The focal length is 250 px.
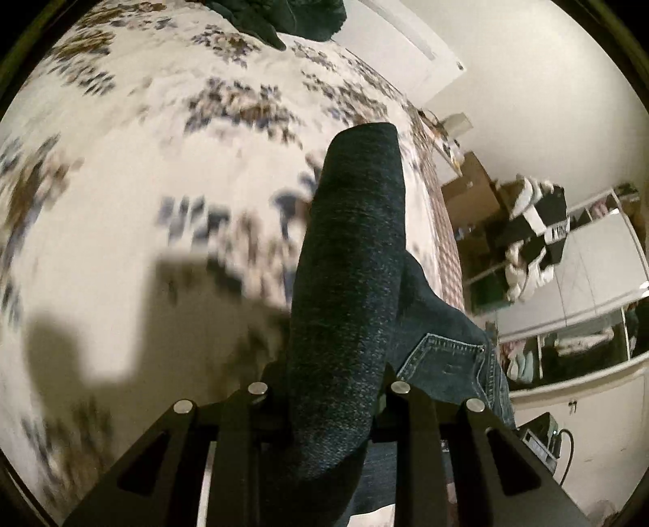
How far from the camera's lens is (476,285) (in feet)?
6.18

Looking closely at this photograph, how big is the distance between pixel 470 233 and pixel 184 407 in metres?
1.97

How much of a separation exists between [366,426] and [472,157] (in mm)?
1965

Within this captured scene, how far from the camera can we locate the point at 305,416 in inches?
2.71

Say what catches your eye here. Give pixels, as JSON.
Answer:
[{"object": "dark denim pants", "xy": [349, 264]}, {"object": "floral bedspread", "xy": [142, 162]}]

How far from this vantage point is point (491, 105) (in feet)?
3.59

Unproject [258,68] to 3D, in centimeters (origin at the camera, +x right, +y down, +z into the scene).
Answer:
(-16.8, -50.8, 43.0)

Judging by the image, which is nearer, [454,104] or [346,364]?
[346,364]

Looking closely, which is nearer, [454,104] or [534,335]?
[454,104]

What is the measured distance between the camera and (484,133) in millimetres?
1308

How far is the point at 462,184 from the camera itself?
146.4 cm

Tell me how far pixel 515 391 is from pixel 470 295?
3.360 ft

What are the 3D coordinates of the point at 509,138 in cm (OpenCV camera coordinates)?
(134.9, -102.9, 125.2)

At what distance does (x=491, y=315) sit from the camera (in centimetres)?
198.5

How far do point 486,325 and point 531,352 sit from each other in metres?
0.55

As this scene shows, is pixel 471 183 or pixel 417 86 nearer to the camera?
pixel 417 86

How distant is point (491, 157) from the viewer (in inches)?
57.71

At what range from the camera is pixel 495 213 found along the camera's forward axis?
57.12 inches
